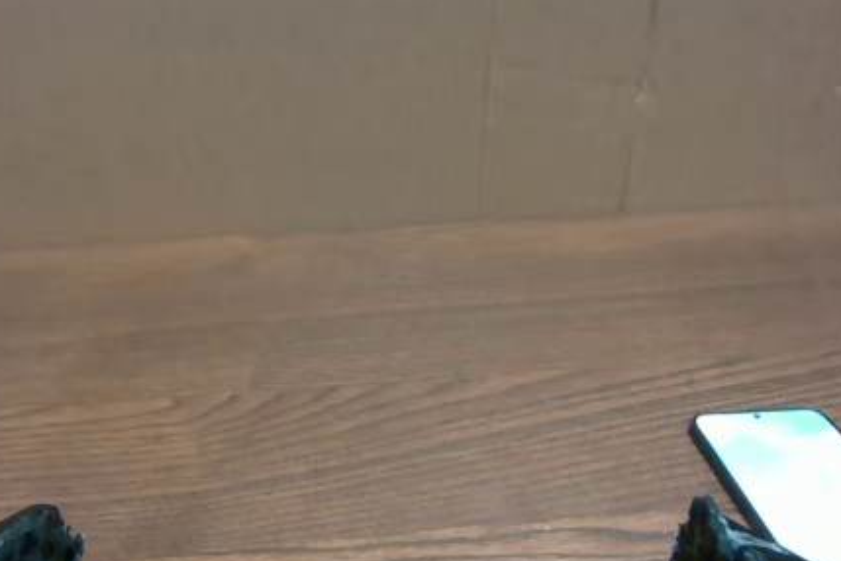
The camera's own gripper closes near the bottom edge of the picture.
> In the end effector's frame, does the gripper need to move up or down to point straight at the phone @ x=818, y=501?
Move down.
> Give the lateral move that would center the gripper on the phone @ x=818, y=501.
Estimate: 20.9 centimetres to the right.
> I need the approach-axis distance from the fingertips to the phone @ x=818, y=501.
It's 16.2 centimetres.
